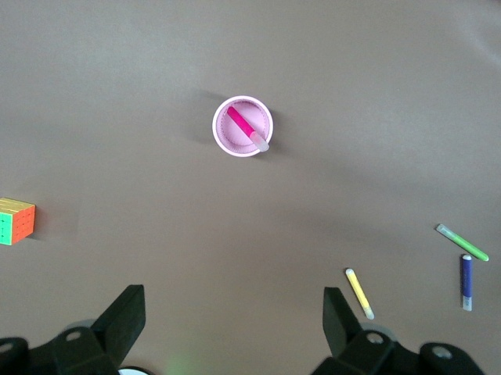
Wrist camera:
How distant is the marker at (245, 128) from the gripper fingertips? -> approximately 352 millimetres
